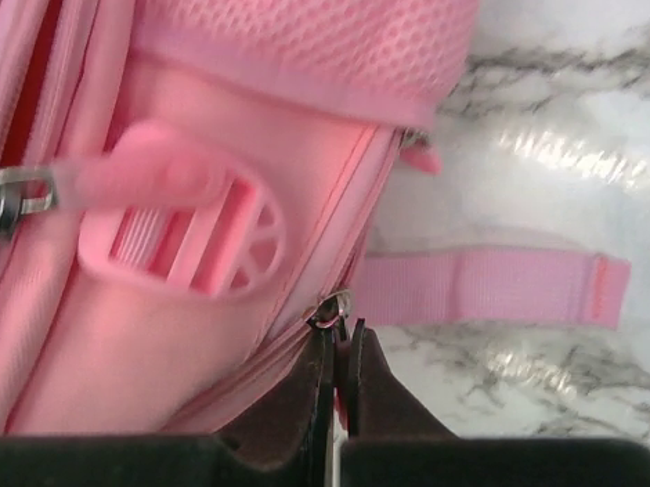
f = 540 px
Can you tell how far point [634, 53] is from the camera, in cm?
18.7 cm
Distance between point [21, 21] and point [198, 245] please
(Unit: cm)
5.9 cm
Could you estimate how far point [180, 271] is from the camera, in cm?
13.4 cm
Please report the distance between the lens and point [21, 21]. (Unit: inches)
4.7 in
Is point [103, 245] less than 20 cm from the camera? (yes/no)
Yes
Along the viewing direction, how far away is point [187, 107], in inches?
5.1 in
